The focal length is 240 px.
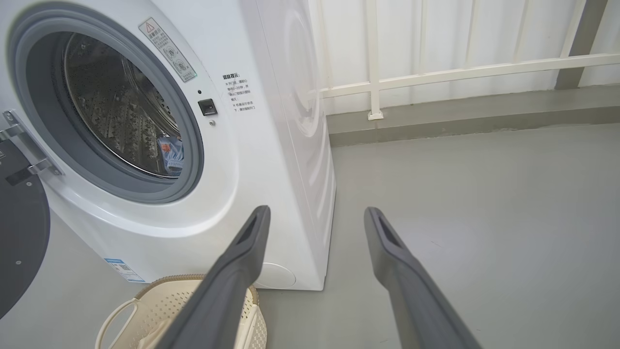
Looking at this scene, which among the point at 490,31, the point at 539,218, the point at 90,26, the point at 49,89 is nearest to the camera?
the point at 90,26

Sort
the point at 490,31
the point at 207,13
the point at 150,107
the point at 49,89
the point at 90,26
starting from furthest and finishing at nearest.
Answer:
1. the point at 490,31
2. the point at 150,107
3. the point at 49,89
4. the point at 90,26
5. the point at 207,13

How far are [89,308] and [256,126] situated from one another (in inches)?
30.73

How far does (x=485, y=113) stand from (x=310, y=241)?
3.075ft

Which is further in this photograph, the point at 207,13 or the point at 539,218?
the point at 539,218

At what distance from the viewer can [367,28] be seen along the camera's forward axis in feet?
2.889

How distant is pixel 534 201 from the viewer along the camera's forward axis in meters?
0.619

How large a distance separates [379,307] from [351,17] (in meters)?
0.969

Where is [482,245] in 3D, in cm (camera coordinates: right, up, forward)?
(41.0, -16.5, 55.3)

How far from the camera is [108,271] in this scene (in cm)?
74.5

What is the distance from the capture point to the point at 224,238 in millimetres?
467

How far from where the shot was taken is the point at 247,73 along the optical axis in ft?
0.910

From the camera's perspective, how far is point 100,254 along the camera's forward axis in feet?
1.910

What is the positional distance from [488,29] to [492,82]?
0.240m

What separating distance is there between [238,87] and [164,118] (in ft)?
0.983

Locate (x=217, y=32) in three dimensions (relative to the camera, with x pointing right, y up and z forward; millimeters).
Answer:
(-101, 157, 255)

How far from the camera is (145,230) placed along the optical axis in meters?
0.503

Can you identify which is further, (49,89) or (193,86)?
(49,89)

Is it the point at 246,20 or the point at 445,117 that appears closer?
the point at 246,20

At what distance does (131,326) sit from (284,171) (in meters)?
0.440

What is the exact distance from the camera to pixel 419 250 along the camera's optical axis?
0.581m

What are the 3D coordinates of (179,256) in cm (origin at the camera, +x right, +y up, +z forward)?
(-29.3, -18.3, 53.2)

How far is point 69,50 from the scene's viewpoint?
379mm
